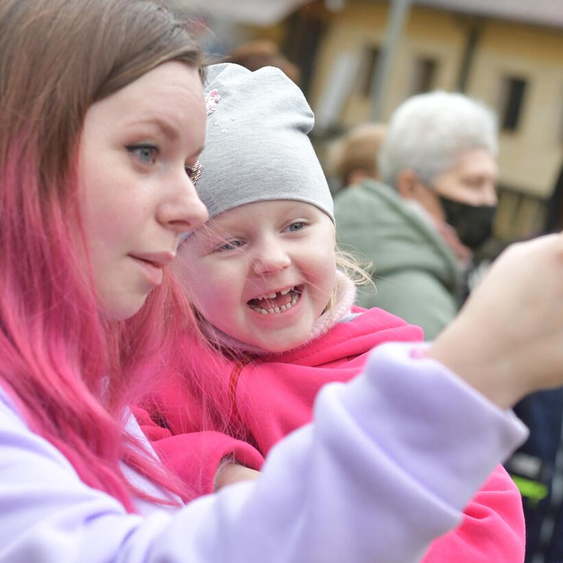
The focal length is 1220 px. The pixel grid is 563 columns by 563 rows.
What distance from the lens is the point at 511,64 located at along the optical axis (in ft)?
76.4

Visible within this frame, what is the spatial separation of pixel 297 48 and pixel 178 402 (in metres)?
25.5

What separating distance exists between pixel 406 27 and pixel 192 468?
23.9 meters

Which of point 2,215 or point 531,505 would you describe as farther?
point 531,505

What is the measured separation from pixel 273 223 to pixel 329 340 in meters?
0.20

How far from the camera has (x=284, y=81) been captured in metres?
1.98

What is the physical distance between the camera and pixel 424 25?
24.2m

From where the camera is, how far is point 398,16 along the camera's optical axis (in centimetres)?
1122

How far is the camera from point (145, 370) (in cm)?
155

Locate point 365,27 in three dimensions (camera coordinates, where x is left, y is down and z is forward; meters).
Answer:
(-1.70, -5.16, 24.95)

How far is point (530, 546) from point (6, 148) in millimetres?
3248

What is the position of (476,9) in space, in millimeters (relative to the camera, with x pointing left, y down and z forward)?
(-3583, -4976, 22507)

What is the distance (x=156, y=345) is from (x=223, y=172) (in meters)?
0.34

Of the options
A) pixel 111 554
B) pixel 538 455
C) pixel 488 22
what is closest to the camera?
pixel 111 554

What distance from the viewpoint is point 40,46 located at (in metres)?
1.33

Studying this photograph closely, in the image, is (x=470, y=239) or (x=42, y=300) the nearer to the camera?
(x=42, y=300)

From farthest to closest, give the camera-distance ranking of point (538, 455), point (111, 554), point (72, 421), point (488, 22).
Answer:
1. point (488, 22)
2. point (538, 455)
3. point (72, 421)
4. point (111, 554)

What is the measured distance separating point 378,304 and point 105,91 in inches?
89.8

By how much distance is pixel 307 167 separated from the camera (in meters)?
1.88

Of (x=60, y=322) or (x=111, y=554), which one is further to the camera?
(x=60, y=322)

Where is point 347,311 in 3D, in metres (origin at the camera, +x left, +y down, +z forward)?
(-0.10, 0.05, 1.93)

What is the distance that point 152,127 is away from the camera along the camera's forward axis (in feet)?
4.25

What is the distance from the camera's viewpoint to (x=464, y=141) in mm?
4139
